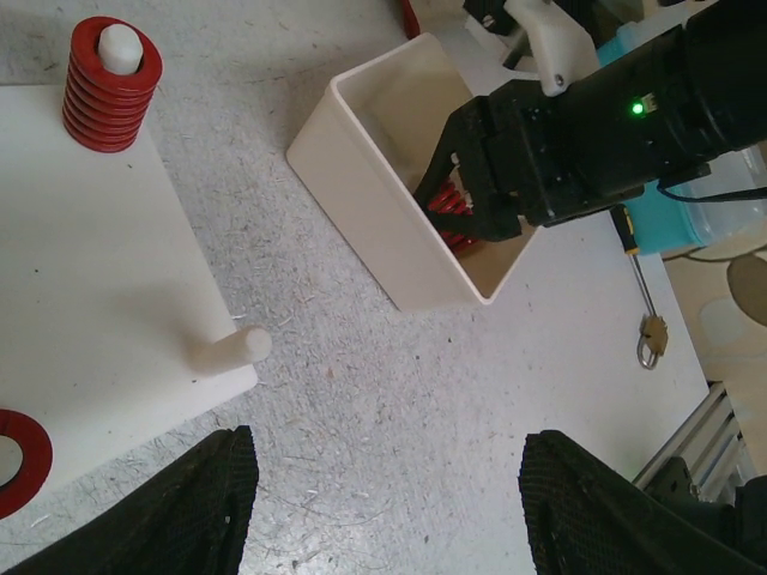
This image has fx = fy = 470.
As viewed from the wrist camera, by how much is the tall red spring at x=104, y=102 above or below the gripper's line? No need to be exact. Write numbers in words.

six centimetres up

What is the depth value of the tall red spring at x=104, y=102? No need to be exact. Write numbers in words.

eighteen centimetres

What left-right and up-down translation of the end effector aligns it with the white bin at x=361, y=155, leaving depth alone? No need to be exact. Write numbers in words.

two centimetres left and three centimetres up

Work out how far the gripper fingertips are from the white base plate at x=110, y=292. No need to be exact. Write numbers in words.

sixteen centimetres

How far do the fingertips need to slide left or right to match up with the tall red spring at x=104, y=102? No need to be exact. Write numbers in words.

eleven centimetres left

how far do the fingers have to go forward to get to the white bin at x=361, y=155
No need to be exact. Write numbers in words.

eighteen centimetres

